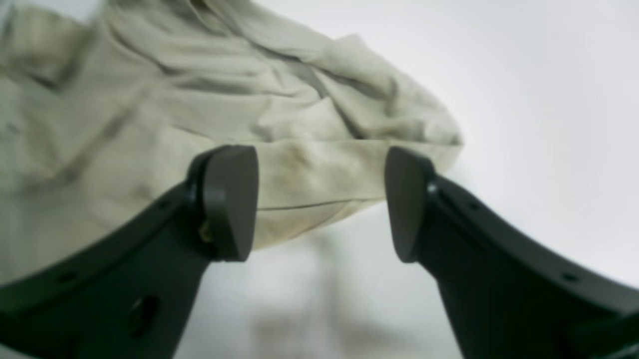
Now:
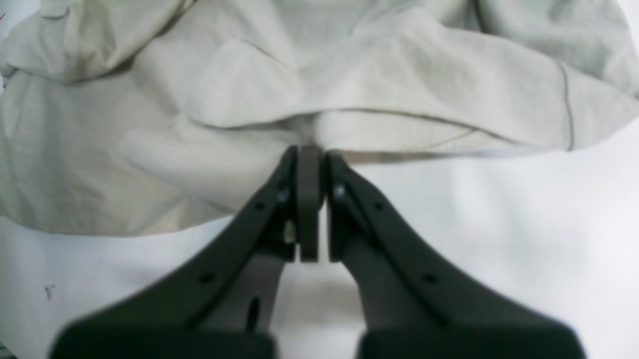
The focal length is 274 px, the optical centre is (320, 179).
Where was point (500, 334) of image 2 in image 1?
on the gripper
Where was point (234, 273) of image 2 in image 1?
on the gripper
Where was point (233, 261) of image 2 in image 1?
on the gripper
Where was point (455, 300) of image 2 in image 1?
on the gripper
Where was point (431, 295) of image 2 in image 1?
on the gripper
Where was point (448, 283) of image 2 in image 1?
on the gripper
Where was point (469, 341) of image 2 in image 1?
on the gripper
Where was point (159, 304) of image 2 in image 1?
on the gripper
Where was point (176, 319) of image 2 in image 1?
on the gripper
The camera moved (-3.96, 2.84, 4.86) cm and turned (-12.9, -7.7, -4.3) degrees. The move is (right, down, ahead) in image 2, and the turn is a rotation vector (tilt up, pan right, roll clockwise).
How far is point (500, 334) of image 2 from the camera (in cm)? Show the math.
Same point in image 1: it moves with the camera, so can't triangulate
Depth by eye ~ 4.0 cm
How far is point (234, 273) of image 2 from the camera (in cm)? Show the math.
Same point in image 1: it moves with the camera, so can't triangulate
Depth by eye ~ 5.9 cm
